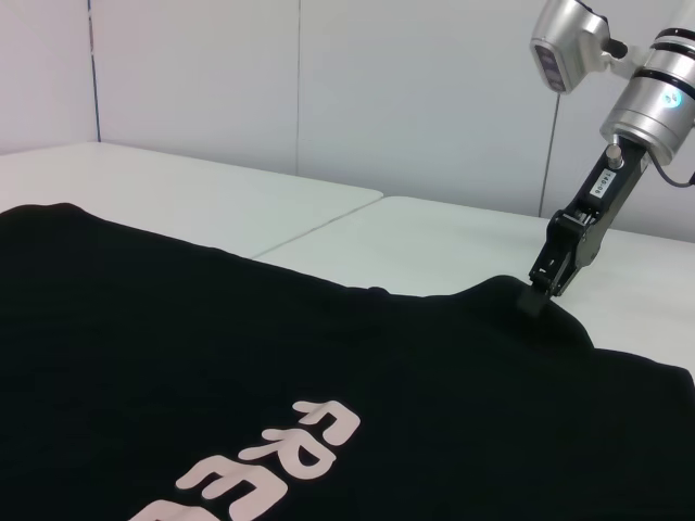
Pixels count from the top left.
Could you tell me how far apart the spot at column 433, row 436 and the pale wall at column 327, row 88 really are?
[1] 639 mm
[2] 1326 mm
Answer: [1] 639 mm
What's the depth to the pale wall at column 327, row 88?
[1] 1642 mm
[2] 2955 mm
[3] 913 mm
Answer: [3] 913 mm
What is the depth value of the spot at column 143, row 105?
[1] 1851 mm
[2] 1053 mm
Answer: [2] 1053 mm
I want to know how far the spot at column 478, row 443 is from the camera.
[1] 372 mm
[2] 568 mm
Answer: [1] 372 mm
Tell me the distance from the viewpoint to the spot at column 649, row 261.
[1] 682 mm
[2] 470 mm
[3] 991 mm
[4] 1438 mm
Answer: [1] 682 mm
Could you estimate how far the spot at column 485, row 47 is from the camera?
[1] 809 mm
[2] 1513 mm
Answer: [1] 809 mm
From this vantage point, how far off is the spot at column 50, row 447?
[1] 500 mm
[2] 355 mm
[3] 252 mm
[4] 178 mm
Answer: [2] 355 mm
